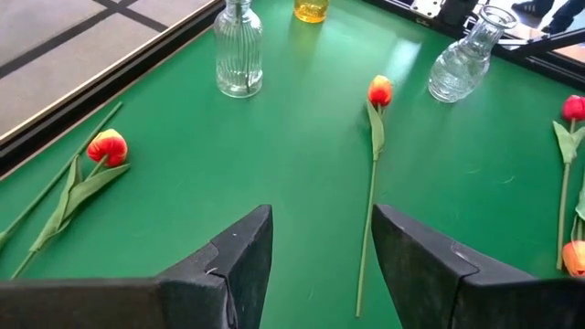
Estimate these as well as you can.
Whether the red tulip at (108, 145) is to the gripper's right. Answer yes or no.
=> no
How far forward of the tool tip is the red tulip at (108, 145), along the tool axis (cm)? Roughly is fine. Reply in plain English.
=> For the fingertips to be even with the red tulip at (108, 145), the arm must advance 20 cm.
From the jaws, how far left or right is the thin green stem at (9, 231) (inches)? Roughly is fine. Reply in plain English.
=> To line the gripper up with the thin green stem at (9, 231), it needs to move 11 in to the left.
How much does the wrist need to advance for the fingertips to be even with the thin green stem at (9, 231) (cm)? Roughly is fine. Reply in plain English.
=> Only counting the approach direction, the thin green stem at (9, 231) is forward of the fingertip plane by 14 cm.
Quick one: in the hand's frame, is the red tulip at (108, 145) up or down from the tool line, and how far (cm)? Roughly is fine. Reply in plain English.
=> The gripper's vertical error to the red tulip at (108, 145), expressed in its own frame, is 3 cm down.
